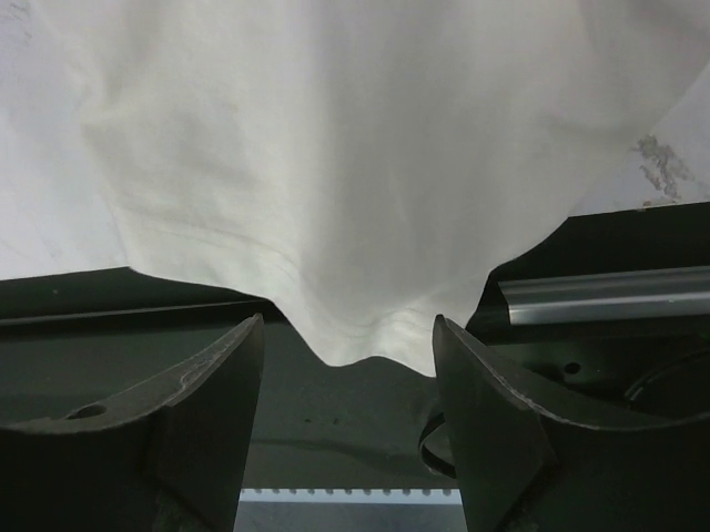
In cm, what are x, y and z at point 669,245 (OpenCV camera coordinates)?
(12.0, -0.8, 16.2)

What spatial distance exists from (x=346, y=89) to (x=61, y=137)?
11.3 cm

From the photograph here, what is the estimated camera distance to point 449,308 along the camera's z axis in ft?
0.59

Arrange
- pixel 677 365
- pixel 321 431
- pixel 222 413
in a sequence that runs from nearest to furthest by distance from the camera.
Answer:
pixel 222 413 < pixel 677 365 < pixel 321 431

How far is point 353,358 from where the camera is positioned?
0.18 meters

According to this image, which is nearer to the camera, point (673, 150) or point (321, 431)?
point (673, 150)

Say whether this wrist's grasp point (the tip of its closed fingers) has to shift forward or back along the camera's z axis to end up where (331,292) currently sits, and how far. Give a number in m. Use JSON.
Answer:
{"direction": "forward", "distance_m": 0.027}

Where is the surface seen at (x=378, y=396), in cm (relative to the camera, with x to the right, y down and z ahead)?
(1.2, 6.2, 20.6)

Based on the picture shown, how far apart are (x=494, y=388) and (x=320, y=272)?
10.0cm

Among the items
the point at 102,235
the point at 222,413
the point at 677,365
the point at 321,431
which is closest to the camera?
the point at 222,413

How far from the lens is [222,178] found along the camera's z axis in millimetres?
166

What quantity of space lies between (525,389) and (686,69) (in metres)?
0.12

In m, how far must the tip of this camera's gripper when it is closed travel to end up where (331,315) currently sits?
0.03

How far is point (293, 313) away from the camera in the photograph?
0.18 m

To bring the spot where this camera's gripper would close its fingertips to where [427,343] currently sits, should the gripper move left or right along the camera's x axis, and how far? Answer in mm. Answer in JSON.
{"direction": "right", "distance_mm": 33}

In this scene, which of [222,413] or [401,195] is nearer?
[222,413]

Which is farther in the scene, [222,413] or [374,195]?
[374,195]

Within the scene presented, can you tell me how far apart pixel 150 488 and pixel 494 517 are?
6.7 cm

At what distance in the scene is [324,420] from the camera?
219 millimetres

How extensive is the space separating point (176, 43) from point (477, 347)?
13.7cm

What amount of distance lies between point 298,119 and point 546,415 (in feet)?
0.40

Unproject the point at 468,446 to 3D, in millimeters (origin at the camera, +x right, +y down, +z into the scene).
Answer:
(29, 44, 107)

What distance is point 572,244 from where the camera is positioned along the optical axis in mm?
167

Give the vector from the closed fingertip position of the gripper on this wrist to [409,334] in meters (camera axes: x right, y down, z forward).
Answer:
(0.026, 0.008, 0.035)

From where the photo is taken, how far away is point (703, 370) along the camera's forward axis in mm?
151

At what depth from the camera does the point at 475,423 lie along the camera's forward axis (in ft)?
0.33

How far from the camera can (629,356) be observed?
17.3 cm
